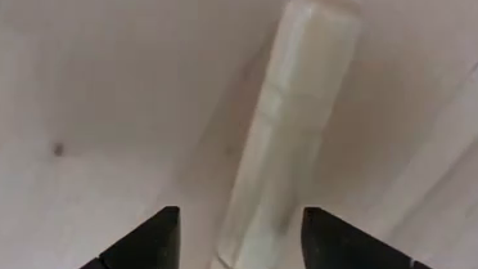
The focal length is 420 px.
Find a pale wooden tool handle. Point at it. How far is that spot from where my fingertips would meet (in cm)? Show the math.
Where the fingertips would meet: at (240, 225), depth ≈ 11.0 cm
Pale wooden tool handle: at (319, 30), depth ≈ 9.5 cm
Forward = object depth − fingertip depth = 9.5 − 11.0 = -1.5 cm
Right of the fingertips ≈ 1.7 cm
Down from the fingertips ≈ -4.7 cm
Distance = √(forward² + right² + down²) = √((-1.5)² + 1.7² + (-4.7)²) = 5.2 cm
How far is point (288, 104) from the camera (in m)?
0.10
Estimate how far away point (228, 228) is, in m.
0.12
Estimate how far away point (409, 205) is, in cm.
11.8
